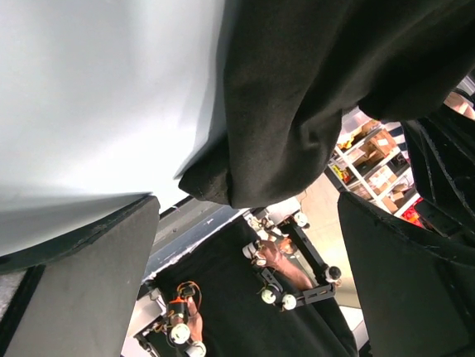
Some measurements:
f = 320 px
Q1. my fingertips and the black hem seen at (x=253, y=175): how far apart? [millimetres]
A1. The black hem seen at (x=253, y=175) is 13 mm away.

